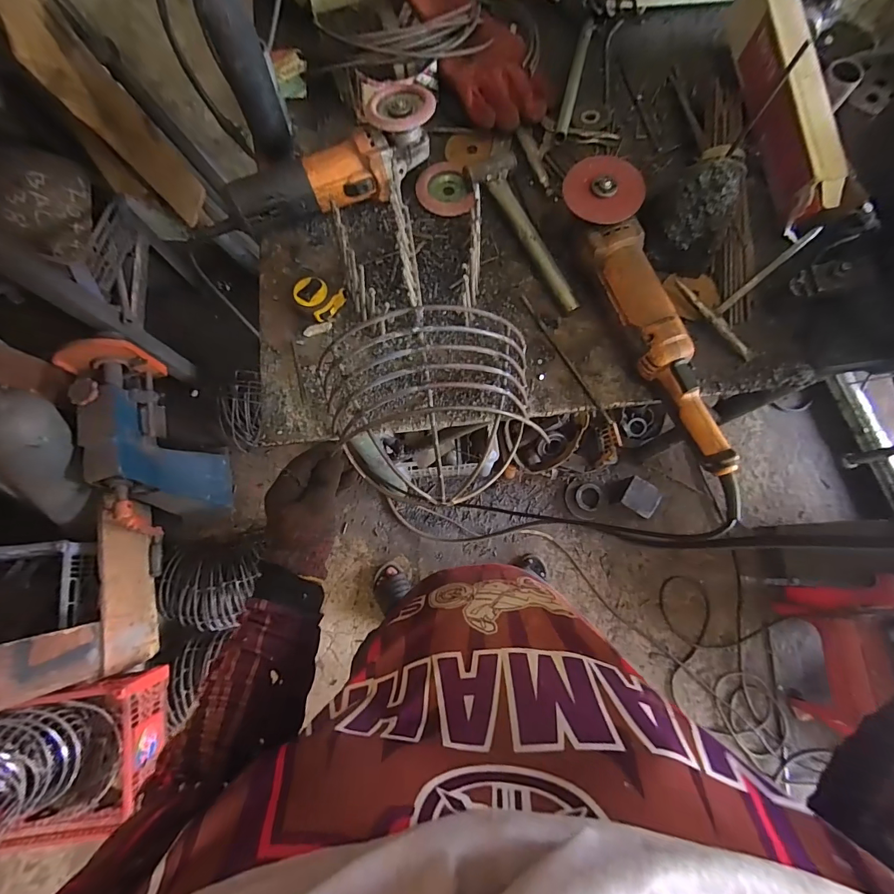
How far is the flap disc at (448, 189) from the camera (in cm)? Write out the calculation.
Edge pixels: (415, 191), (473, 191)
Physical size parallel to the image plane ≈ 8.1 cm
Size in the image = 473 − 415 = 58 px
Focal length ≈ 420 px
Distance from the camera = focal length × physical size / size in the image = 420 × 8.1 / 58 = 58.7 cm
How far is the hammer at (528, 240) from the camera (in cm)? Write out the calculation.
Edge pixels: (498, 151), (568, 313)
Physical size parallel to the image plane ≈ 23.0 cm
Size in the image = √((568 − 498)² + (313 − 151)²) = 176 px
Distance from the camera = focal length × physical size / size in the image = 420 × 23.0 / 176 = 54.9 cm
